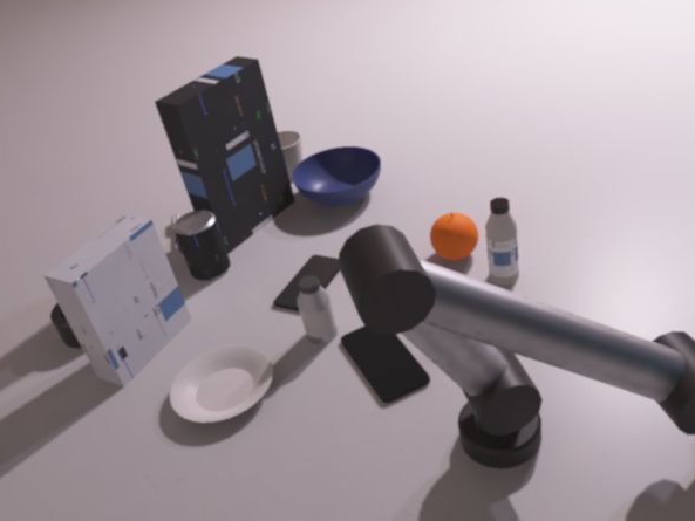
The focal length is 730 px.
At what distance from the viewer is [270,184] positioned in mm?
1425

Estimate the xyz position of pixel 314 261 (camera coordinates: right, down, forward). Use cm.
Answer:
(-5.8, 0.2, 130.1)

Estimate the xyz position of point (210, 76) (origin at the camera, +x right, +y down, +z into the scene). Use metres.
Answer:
(-0.240, -0.323, 1.286)

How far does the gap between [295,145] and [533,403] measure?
0.851 meters

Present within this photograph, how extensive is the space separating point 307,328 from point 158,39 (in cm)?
176.1

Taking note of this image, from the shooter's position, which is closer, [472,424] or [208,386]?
[472,424]

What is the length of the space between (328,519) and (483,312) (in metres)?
0.341

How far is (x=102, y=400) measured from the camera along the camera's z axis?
1.123m

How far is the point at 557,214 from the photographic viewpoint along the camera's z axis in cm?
129.7

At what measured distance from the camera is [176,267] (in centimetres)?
137.9

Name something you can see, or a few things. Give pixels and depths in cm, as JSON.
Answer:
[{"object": "box", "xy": [229, 148], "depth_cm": 131.8}, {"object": "phone", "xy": [312, 266], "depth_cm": 129.1}, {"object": "bottle", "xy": [502, 242], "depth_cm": 112.0}, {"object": "plate", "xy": [220, 383], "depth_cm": 110.0}]

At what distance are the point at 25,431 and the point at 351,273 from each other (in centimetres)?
65.2

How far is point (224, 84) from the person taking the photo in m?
1.272

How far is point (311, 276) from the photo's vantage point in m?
1.101

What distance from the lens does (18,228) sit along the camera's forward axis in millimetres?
1608

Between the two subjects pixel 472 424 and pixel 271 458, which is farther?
pixel 271 458

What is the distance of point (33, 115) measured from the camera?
2.146 m
